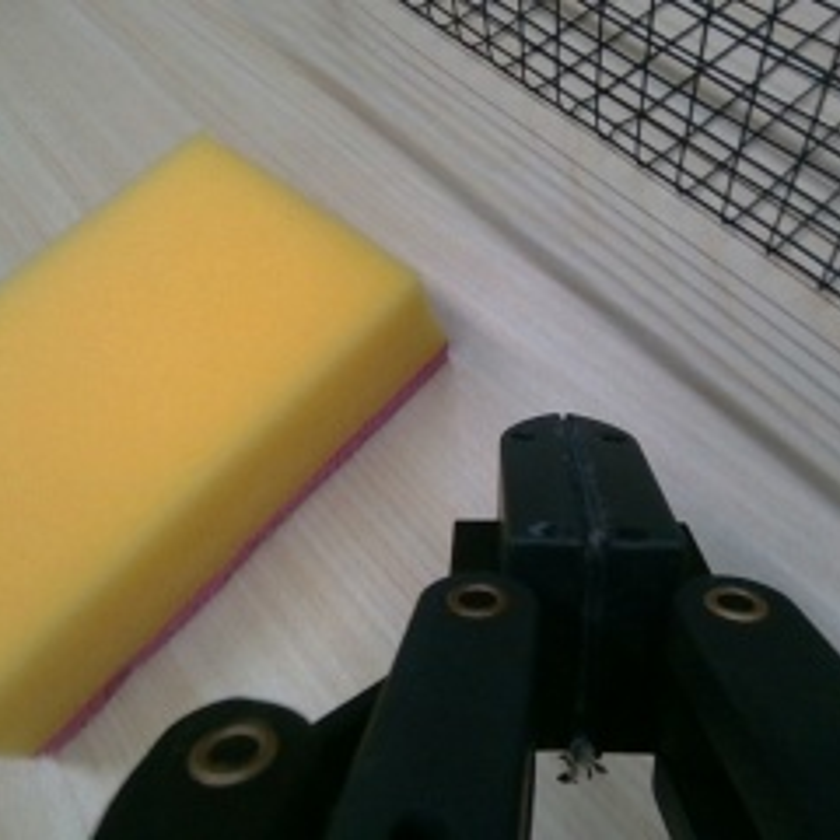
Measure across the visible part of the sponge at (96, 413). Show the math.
Real span ≈ 7.0 cm
Edges: (1, 287), (218, 574)
Span in the image = √((218 − 1)² + (574 − 287)²) = 360 px
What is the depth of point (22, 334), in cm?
14.1
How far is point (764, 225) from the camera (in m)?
0.172
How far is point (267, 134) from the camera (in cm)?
20.5
